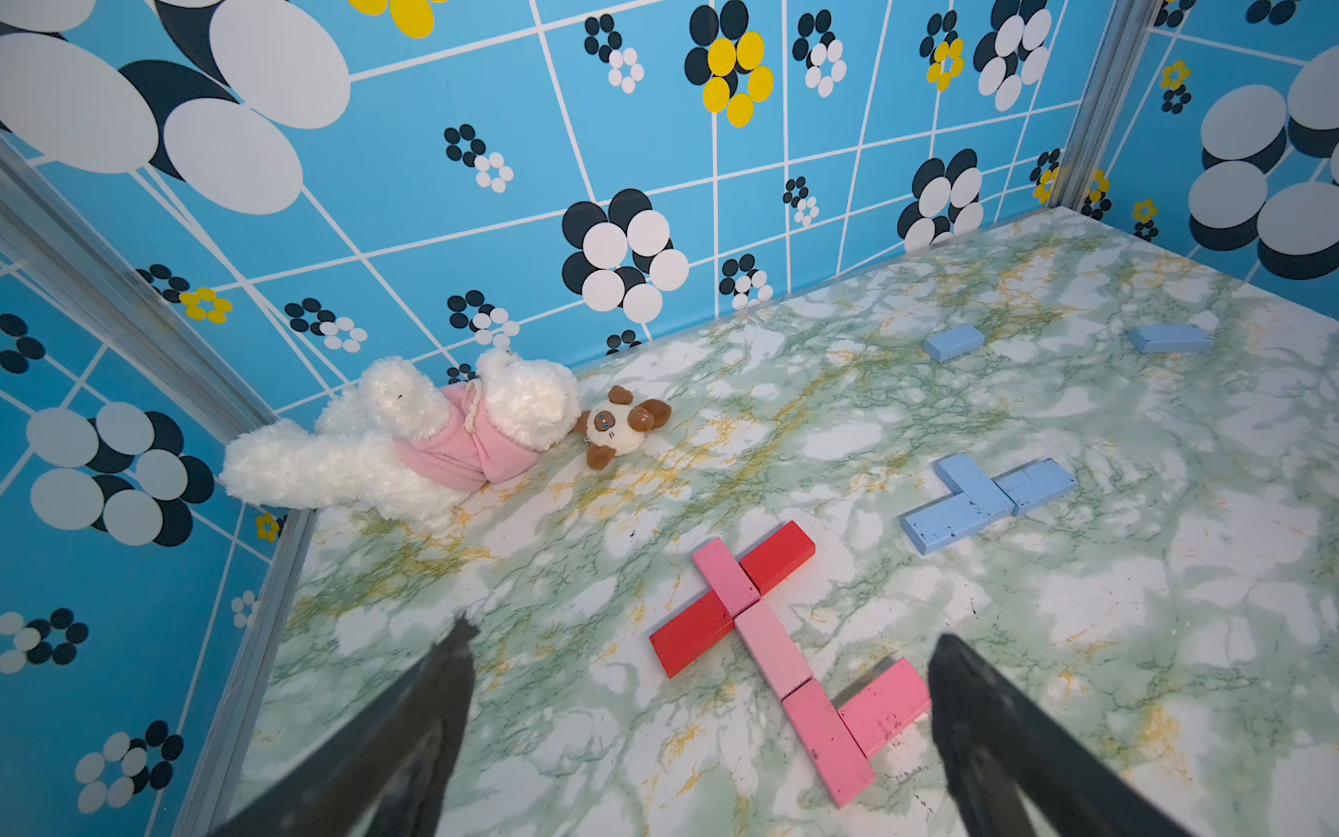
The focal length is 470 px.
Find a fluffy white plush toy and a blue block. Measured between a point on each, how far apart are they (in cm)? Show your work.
Fluffy white plush toy: at (406, 446), depth ≈ 40.5 cm
Blue block: at (955, 341), depth ≈ 55.0 cm
Offset across the image ≈ 56.4 cm
Depth offset = 55.0 - 40.5 = 14.5 cm
Distance = √(offset across the image² + depth offset²) = √(56.4² + 14.5²) = 58.2 cm
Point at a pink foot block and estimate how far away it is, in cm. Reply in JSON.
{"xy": [890, 702], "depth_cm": 31.5}
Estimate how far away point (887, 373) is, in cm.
54.9
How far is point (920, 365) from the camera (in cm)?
55.1
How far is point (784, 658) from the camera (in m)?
0.34
